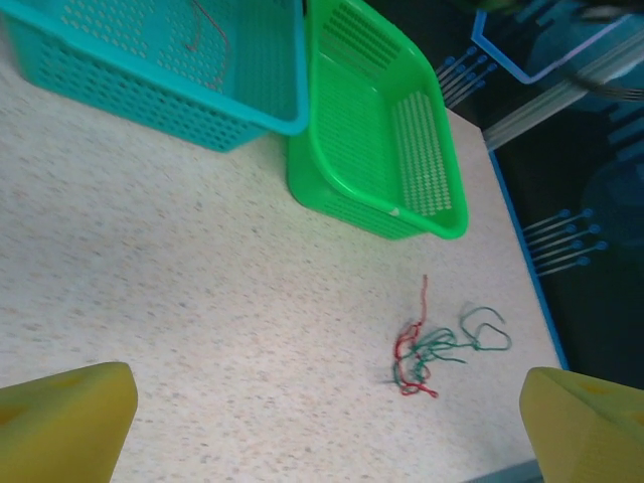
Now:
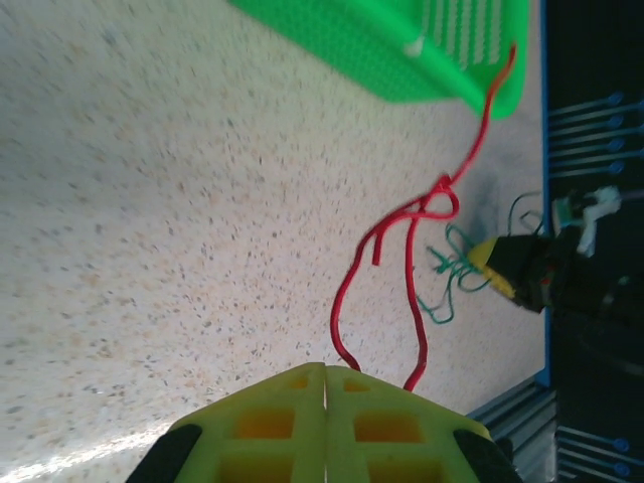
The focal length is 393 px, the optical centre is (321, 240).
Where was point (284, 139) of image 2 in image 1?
[336, 267]
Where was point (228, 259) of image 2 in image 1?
[316, 332]
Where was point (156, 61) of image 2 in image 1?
[273, 237]
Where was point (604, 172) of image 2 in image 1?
[577, 265]
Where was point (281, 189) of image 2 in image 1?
[338, 294]
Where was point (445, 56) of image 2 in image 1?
[414, 212]
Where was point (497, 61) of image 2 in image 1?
[451, 207]
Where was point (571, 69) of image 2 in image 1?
[528, 198]
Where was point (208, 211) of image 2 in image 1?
[303, 307]
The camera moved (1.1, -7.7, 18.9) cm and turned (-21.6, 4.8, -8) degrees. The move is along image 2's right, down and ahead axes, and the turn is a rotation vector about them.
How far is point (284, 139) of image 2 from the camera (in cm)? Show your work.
Match in image 1: (336, 267)
Lens distortion: small
Without the rotation = (336, 267) rotated by (21.6, -4.8, 8) degrees = (309, 115)
Disparity in x = 309 - 284 = 25 px
Pixels from centre = 309 - 321 = -12 px
Depth = (focal length × move right - pixels from centre × move ahead) / disparity = (393 × 1.1 - (-12) × 18.9) / 25 = (432.3 - (-226.8)) / 25 = 659.1 / 25 = 26.4 cm
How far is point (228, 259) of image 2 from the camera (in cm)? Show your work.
Match in image 1: (316, 332)
Lens distortion: small
Without the rotation = (316, 332) rotated by (21.6, -4.8, 8) degrees = (281, 178)
Disparity in y = 178 - 259 = -81 px
Pixels from centre = 178 - 240 = -62 px
Depth = (focal length × move down - pixels from centre × move ahead) / disparity = (393 × (-7.7) - (-62) × 18.9) / (-81) = (-3026.1 - (-1171.8)) / (-81) = -1854.3 / (-81) = 22.9 cm
